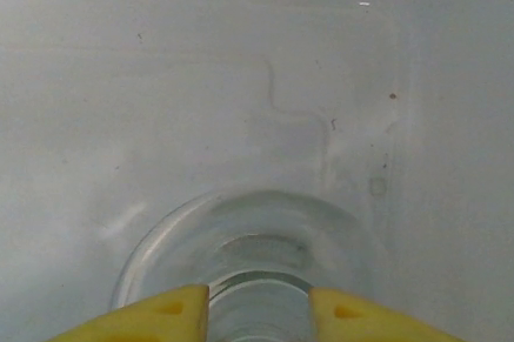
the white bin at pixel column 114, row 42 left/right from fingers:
Left: 5.2 cm
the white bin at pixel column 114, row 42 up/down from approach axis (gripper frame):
Up: 3.1 cm
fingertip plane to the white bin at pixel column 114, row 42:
9.5 cm
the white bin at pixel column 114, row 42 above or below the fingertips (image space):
Above
